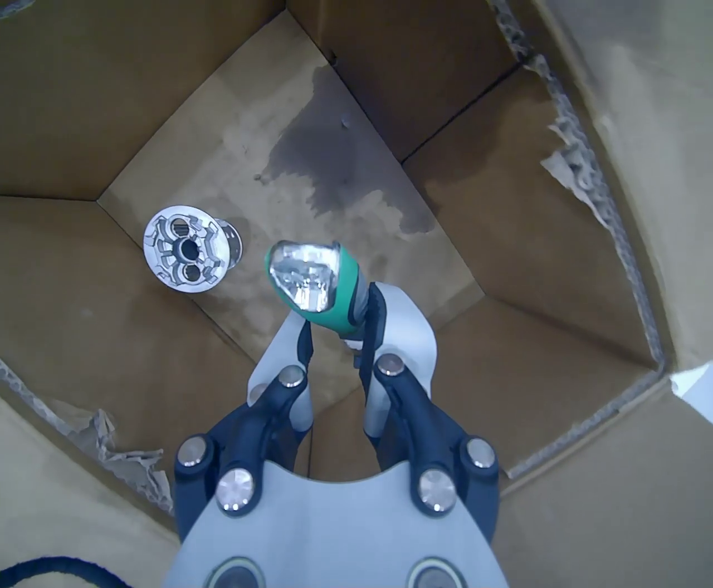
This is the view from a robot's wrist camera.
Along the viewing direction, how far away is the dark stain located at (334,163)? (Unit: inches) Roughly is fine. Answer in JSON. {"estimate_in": 9}
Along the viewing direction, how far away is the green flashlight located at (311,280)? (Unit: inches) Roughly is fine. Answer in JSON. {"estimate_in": 3}
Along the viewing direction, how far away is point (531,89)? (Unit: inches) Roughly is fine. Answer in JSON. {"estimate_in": 3}
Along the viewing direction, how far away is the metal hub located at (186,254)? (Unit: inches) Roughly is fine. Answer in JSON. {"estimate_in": 7}
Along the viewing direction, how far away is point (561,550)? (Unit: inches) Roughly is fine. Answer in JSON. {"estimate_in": 4}
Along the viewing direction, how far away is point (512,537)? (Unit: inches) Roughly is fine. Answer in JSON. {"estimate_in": 4}
